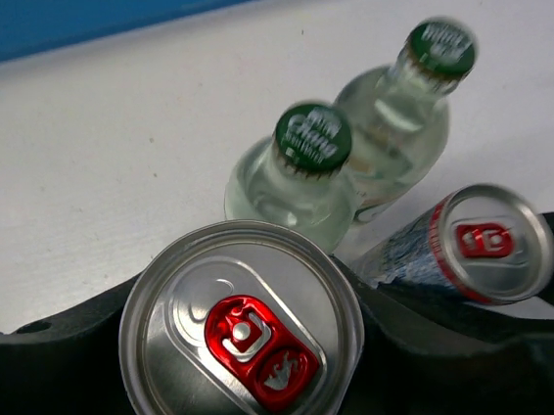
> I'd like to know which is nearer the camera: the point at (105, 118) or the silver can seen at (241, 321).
silver can seen at (241, 321)
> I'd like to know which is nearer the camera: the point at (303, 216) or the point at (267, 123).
point at (303, 216)
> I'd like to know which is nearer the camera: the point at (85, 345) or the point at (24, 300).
point at (85, 345)
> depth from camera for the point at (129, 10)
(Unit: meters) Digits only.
0.329
